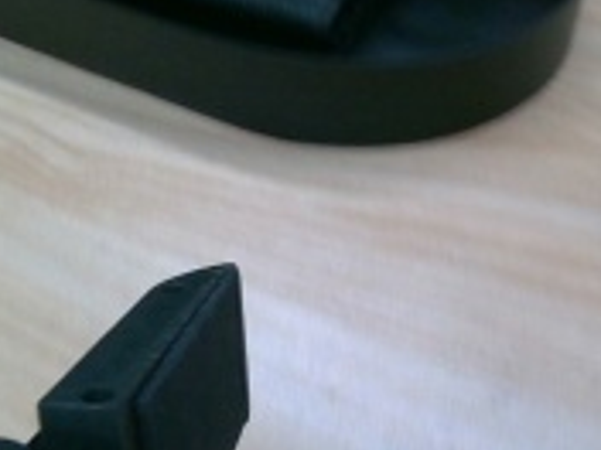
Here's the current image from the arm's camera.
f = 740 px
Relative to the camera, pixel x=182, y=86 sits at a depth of 222 mm.
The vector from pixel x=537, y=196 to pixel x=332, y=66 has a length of 65 mm.
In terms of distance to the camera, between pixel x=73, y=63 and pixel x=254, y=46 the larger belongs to pixel x=73, y=63.
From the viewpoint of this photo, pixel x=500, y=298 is 177 mm away.
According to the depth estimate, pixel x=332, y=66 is 194 mm from the camera.
